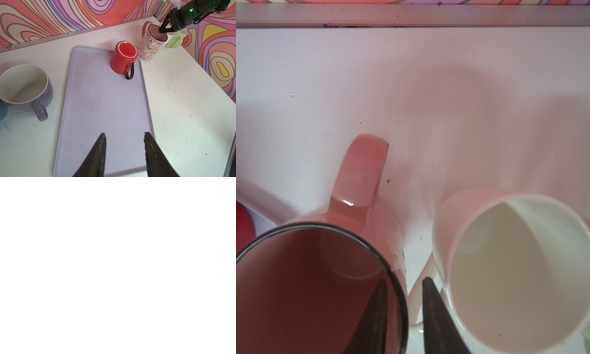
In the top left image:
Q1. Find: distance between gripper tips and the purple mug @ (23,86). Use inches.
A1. About 12.6 inches

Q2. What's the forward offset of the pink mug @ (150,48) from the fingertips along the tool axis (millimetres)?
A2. About 383 millimetres

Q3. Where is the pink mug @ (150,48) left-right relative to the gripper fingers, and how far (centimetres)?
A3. 10.6 centimetres to the right

